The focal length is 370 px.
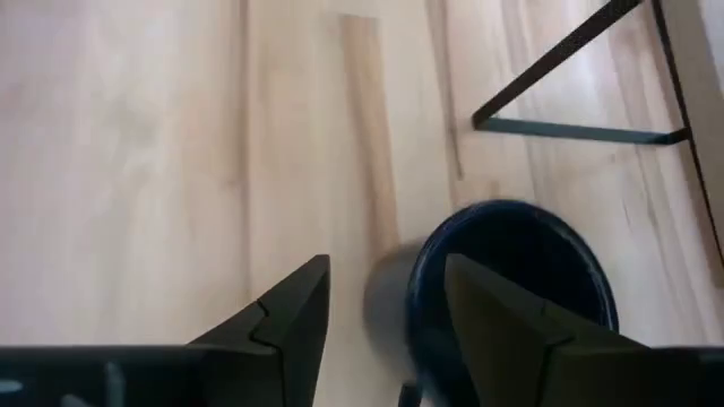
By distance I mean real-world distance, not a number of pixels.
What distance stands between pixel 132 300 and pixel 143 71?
130mm

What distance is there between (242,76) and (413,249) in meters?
0.15

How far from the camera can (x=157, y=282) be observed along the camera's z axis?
0.19m

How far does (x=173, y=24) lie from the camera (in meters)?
0.22

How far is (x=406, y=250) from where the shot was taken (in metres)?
0.23

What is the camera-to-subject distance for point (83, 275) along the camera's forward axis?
184 mm

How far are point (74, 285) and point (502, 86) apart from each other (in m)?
0.30

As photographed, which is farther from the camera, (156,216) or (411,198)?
(411,198)

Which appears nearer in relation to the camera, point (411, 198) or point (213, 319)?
point (213, 319)

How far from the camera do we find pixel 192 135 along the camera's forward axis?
8.37 inches

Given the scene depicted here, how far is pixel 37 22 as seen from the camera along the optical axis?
0.666 ft

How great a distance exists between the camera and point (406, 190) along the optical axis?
242 mm

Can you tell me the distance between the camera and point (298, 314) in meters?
0.07

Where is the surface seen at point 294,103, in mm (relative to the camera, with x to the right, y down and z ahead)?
(-41, -65, 233)

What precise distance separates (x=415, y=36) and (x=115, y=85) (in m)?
0.20

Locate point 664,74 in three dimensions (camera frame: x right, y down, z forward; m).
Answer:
(0.284, -0.122, 0.337)

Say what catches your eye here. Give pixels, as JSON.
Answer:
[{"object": "dark mug", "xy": [515, 266]}]
